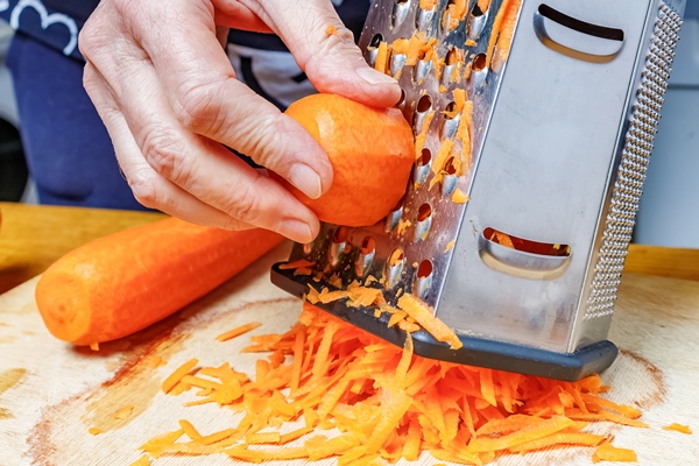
Query: Let me know the length of the grater hole near (527,244). (Unit: centimetres)
Result: 3.1 centimeters
Query: The grated carrot near (429,320), length end to end (centimetres)?
Result: 2.7 centimeters
Query: Confirm or deny: the peeled carrot near (141,276) is wider than 9.6 centimeters. Write 1 for yes and 0 for no.
Result: 0
Query: Of the peeled carrot near (141,276) and the grater hole near (527,244), which is a longer way from the camera?
Result: The peeled carrot
Query: Quick check: how far is the grated carrot near (429,320) from the black plastic grater base near (470,347) (centimetres)?
Result: 1.7 centimeters
